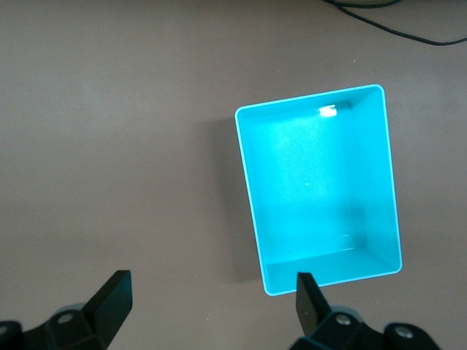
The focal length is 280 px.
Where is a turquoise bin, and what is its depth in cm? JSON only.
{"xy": [315, 149], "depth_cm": 55.1}
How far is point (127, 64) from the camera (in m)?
0.525
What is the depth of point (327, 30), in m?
0.528
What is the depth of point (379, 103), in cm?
45.0
